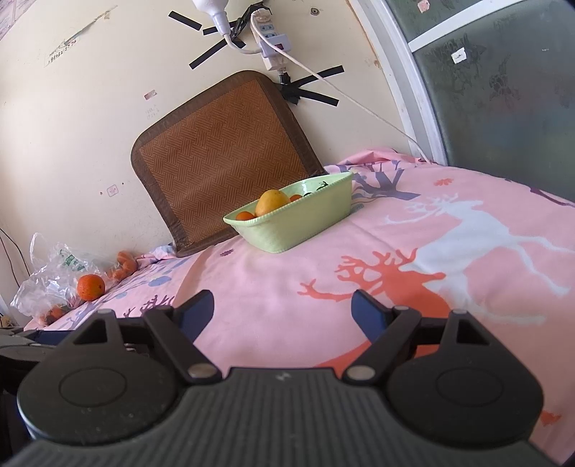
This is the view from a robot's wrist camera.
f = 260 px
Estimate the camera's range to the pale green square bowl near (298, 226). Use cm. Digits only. 32.8
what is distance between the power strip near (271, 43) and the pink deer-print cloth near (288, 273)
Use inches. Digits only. 17.6
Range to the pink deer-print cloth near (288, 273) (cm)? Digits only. 27.5
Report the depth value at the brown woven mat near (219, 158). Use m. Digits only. 0.582
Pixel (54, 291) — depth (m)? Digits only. 0.487
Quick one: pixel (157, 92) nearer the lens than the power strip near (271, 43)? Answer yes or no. no
